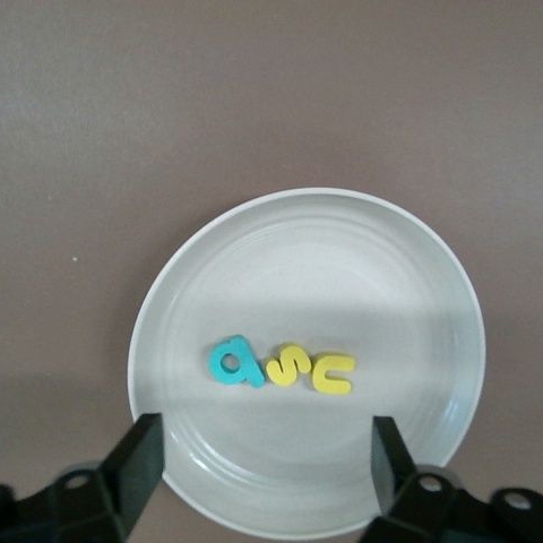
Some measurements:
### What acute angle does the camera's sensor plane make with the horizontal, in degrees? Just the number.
10

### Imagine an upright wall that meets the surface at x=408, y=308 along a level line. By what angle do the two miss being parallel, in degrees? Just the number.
79

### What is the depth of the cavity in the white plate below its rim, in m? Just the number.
0.021

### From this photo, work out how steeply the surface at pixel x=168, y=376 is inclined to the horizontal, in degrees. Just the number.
23

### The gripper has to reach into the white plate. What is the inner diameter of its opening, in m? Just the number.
0.191

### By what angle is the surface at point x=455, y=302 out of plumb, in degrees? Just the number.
48

